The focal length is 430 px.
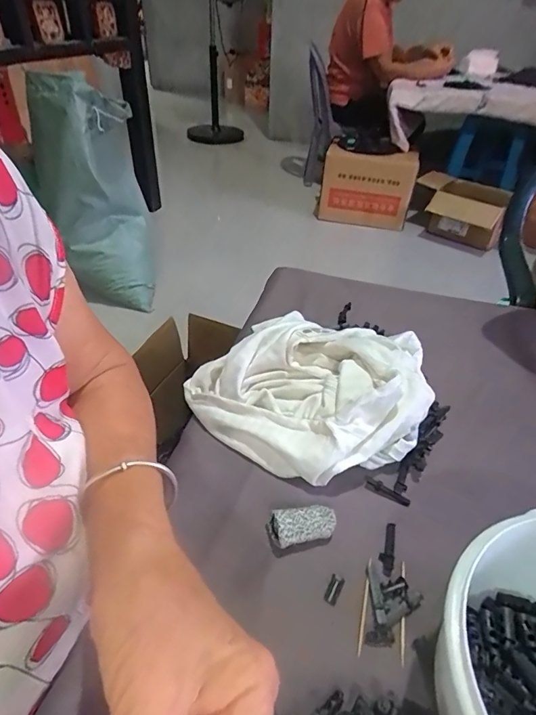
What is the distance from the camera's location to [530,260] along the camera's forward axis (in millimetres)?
703

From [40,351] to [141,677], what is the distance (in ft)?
0.542

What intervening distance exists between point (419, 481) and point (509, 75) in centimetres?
201.8

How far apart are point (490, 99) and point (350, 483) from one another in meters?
1.762

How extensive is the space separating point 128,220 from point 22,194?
124.4 centimetres

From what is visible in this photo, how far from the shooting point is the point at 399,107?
6.147ft

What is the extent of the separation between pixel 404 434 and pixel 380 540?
8.8 cm

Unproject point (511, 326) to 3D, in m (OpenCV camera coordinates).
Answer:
(0.285, -0.037, 0.499)

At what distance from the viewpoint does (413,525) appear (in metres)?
0.319

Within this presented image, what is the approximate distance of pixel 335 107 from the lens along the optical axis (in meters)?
2.049

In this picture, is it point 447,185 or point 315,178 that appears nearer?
point 447,185

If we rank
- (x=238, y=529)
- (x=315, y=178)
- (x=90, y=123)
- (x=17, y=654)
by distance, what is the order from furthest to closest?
(x=315, y=178)
(x=90, y=123)
(x=238, y=529)
(x=17, y=654)

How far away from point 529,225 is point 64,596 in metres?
0.504

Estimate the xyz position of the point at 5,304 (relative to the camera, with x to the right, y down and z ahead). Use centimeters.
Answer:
(-13.0, -2.6, 21.1)

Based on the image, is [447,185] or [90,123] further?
[447,185]

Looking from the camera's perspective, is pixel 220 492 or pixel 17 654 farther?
pixel 220 492

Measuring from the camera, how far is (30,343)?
0.230 meters

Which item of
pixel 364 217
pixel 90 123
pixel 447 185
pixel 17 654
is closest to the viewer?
pixel 17 654

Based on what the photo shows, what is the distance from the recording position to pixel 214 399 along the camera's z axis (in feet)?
1.263

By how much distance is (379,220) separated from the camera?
6.440 feet

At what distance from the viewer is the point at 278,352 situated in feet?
1.310

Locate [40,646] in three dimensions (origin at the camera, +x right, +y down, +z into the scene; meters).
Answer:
(-0.114, 0.146, 0.215)

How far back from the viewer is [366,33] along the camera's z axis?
180.2cm
